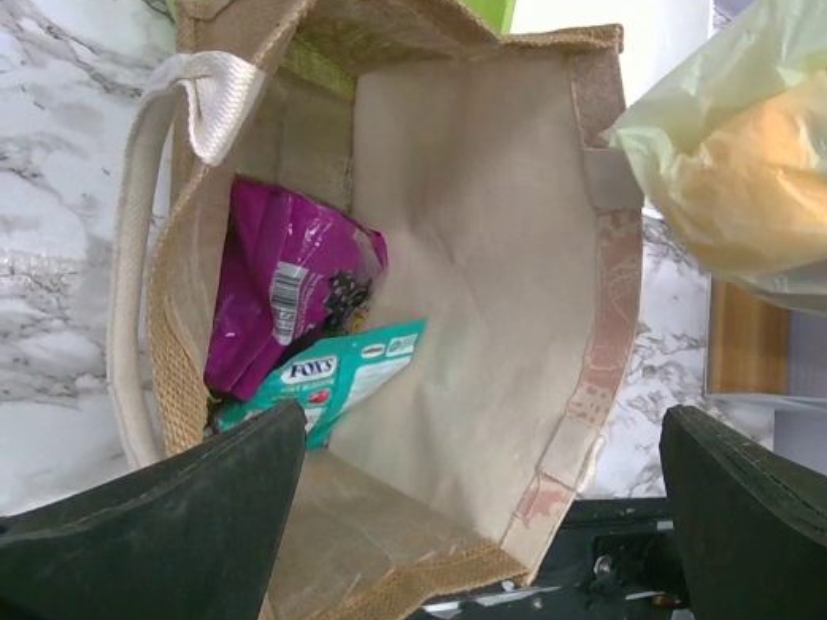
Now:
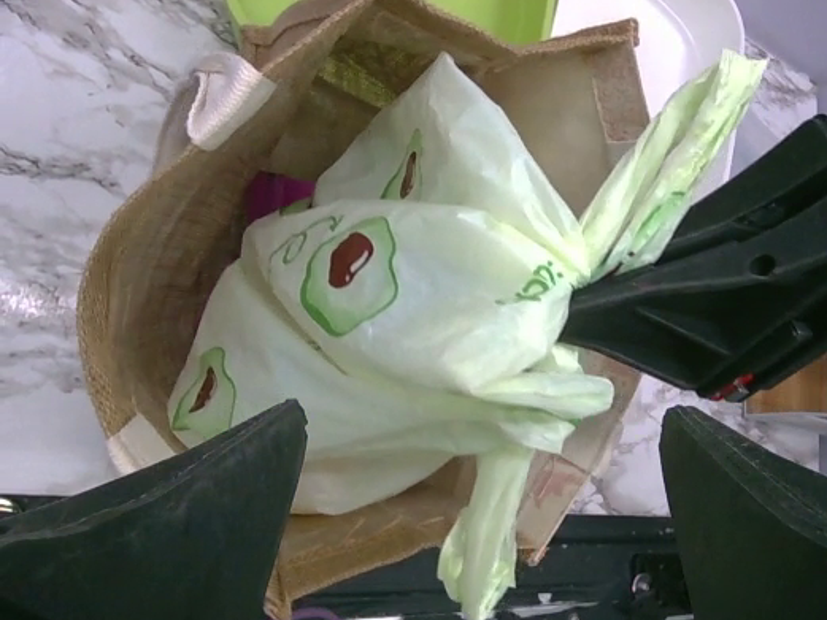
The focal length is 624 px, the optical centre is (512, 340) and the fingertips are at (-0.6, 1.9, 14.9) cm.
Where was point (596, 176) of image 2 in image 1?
[571, 183]
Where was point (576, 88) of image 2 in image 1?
[555, 89]
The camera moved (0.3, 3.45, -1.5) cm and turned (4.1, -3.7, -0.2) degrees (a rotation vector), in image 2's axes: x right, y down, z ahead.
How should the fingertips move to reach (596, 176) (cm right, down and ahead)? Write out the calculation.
Match in image 1: (571, 183)
Lens distortion: small
With the camera's turn undone = (571, 183) rotated by (-4.1, 3.7, 0.2) degrees = (611, 229)
Shift in y = 229 - 176 = 53 px
Pixels from centre = 229 - 340 = -111 px
Depth = (focal length · move down - pixels from centre · move ahead) / shift = (624 · 3.45 - (-111) · (-1.5)) / 53 = (2152.8 - 166.5) / 53 = 1986.3 / 53 = 37.5 cm
Right of the camera = (x - centre x) · depth / focal length = (596 - 512) · 37.5 / 624 = 5.0 cm
Down from the camera = (y - centre y) · depth / focal length = (176 - 340) · 37.5 / 624 = -9.9 cm
From the fingertips = (right, down, depth) - fingertips = (5.0, -9.9, 37.5) - (-0.6, 1.9, 14.9) = (5.6, -11.8, 22.6) cm
Would closing now pinch that exact spot? no
